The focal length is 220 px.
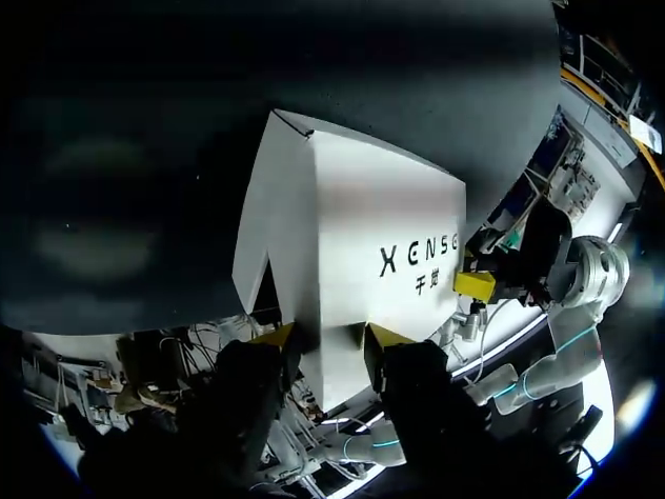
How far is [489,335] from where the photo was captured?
3.83 metres

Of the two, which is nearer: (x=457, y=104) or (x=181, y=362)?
(x=457, y=104)

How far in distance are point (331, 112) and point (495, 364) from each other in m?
5.63

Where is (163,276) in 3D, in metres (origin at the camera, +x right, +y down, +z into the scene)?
(-0.133, 0.022, 0.138)

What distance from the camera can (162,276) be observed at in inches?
5.39

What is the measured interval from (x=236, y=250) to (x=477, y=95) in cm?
27.2

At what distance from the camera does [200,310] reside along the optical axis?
0.638ft

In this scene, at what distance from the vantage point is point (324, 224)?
8.5 centimetres

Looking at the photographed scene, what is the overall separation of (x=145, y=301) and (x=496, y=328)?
5481 millimetres

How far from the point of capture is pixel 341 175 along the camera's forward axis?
8.5 cm

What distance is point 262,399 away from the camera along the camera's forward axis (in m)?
0.06

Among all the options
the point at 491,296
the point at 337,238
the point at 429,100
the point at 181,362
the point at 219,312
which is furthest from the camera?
the point at 181,362

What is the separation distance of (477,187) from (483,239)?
0.94 metres

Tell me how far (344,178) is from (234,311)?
210 millimetres

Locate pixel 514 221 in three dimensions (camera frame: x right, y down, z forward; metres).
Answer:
(3.452, -0.506, 3.165)

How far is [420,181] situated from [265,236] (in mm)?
98

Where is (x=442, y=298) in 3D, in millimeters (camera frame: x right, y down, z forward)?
(99, 45, 180)

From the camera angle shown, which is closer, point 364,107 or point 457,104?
point 364,107

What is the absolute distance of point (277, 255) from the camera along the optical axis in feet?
0.36

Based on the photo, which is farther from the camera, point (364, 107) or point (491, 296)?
point (491, 296)

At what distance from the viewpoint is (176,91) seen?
6.2cm

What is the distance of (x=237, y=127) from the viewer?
96 mm

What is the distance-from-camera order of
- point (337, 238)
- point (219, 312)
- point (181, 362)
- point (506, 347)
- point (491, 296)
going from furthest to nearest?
point (506, 347) → point (181, 362) → point (219, 312) → point (491, 296) → point (337, 238)
